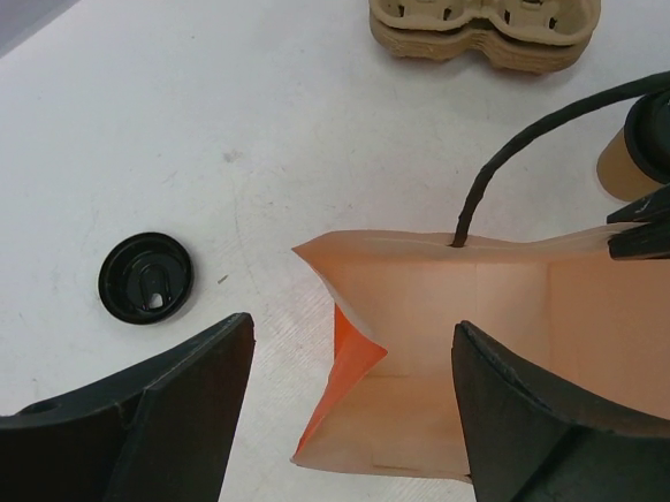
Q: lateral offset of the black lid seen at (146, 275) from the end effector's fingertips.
Approximately 212 mm to the left.
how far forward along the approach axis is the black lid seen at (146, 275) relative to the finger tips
Something like 194 mm.
